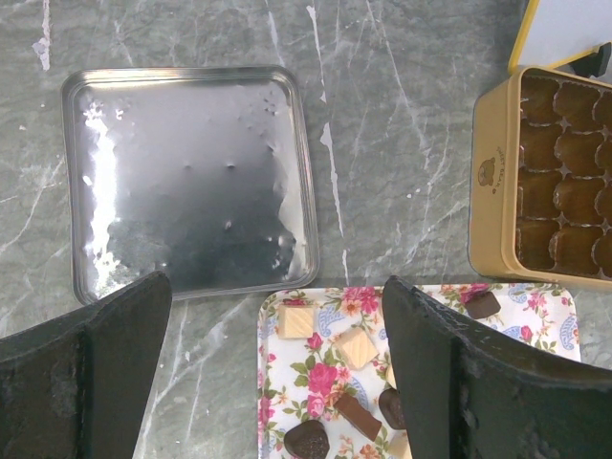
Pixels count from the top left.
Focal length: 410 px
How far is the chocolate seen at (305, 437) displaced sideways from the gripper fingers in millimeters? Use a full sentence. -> The left-right offset of the chocolate seen at (305, 437) with respect to the end effector is 17 mm right.
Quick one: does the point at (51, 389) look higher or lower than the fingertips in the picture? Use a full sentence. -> In the picture, the point at (51, 389) appears lower than the fingertips.
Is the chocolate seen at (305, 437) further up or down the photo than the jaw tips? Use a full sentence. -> In the photo, the chocolate seen at (305, 437) appears further down.
